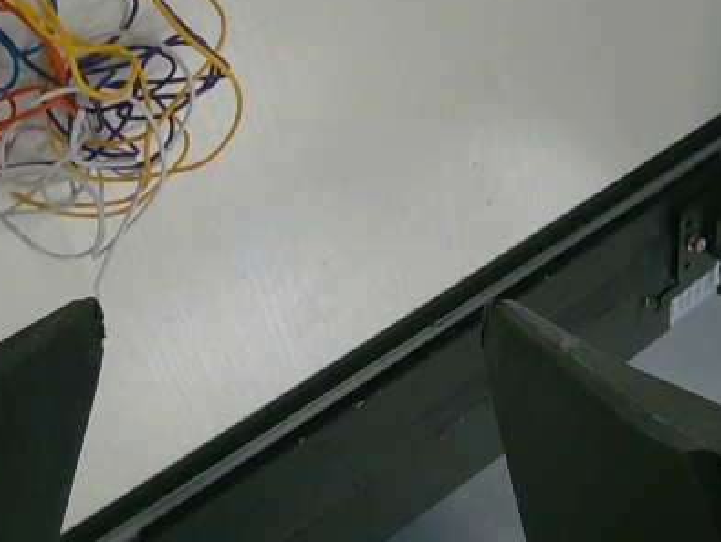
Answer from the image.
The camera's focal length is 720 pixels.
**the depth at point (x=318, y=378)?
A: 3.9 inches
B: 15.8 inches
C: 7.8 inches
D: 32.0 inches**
B

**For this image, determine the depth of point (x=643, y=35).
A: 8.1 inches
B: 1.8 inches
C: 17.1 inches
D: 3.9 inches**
C

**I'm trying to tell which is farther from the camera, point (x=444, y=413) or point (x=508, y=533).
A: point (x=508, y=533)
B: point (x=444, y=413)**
A

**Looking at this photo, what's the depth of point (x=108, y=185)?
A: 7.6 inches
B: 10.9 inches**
B

